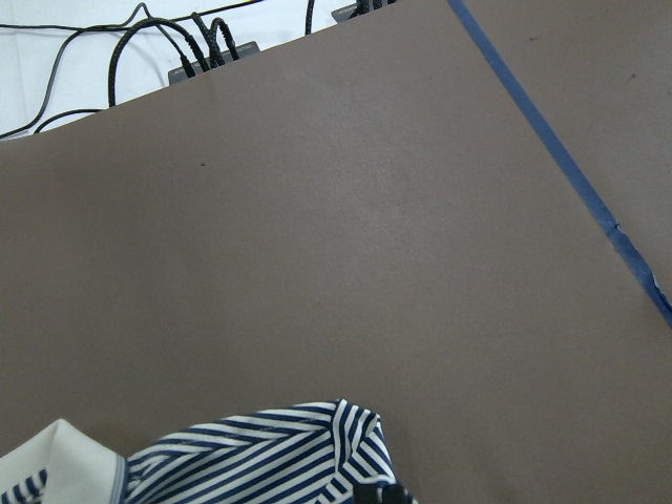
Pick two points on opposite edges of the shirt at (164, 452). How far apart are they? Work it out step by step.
Real size ≈ 20.0 cm
Edge pixels: (12, 452), (386, 452)
Size in pixels = 386 - 12 = 374 px
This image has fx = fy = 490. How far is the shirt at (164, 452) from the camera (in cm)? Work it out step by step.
Distance = focal length * real size / size in pixels = 490 * 20.0 / 374 = 26.2 cm
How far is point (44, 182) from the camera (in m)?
0.336
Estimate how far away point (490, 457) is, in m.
0.242
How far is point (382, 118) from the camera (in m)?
0.331
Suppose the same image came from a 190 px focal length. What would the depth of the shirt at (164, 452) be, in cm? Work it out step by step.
Distance = focal length * real size / size in pixels = 190 * 20.0 / 374 = 10.2 cm
